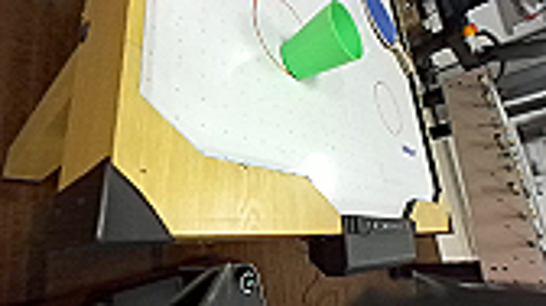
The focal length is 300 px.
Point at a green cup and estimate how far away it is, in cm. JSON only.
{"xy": [323, 47], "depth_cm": 34.9}
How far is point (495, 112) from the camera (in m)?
1.807
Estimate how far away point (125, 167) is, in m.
0.196
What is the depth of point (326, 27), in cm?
33.8
